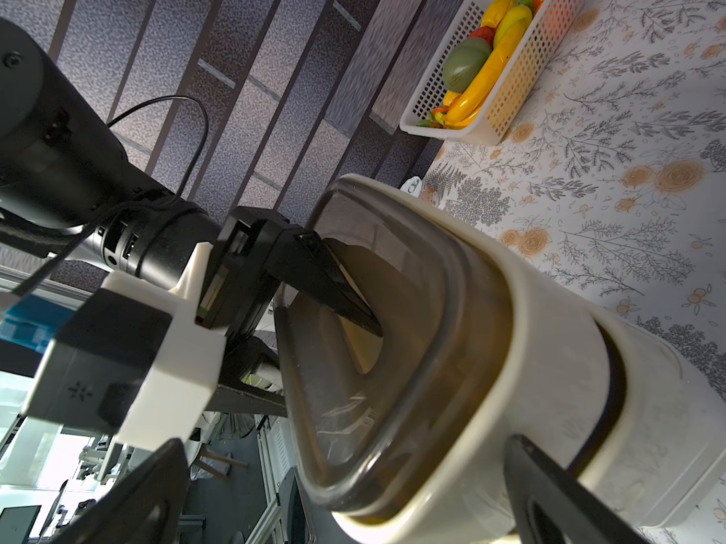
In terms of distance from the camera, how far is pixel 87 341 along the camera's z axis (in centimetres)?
8.1

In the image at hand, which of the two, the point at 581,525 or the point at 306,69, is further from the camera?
the point at 306,69

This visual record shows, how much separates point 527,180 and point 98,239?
602 millimetres

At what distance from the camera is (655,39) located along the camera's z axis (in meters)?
0.493

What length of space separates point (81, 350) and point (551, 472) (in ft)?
0.406

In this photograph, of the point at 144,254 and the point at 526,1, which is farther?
the point at 526,1

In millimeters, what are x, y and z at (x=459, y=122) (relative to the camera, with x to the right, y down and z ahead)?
(184, -269, 636)

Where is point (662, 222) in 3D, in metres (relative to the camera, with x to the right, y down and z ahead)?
(0.357, -0.055, 0.409)

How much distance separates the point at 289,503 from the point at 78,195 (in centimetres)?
78.3

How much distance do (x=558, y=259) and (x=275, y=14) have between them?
63.2 cm

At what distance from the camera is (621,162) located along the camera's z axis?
1.540ft

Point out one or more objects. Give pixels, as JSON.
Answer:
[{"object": "dark brown slotted lid", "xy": [426, 289]}]

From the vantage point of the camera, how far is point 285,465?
813 millimetres

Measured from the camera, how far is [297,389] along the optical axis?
158mm

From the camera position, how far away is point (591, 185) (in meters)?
0.489

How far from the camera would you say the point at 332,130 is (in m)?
0.719

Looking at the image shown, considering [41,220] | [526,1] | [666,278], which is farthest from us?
[526,1]

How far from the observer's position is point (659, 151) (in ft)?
1.442
